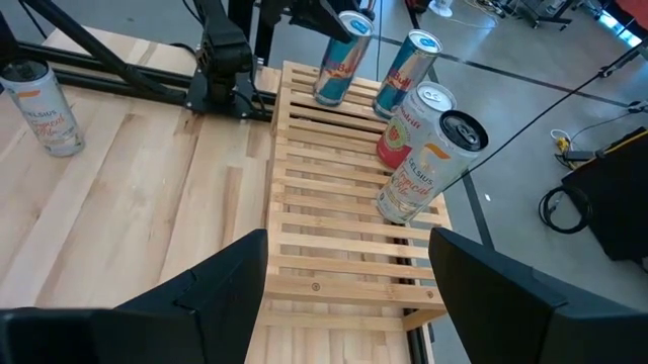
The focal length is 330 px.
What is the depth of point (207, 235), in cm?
53.1
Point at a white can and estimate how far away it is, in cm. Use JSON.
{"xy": [27, 80], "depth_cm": 42.2}
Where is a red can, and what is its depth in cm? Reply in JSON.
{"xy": [428, 101], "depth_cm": 40.2}
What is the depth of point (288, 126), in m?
0.48
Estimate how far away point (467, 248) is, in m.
0.09
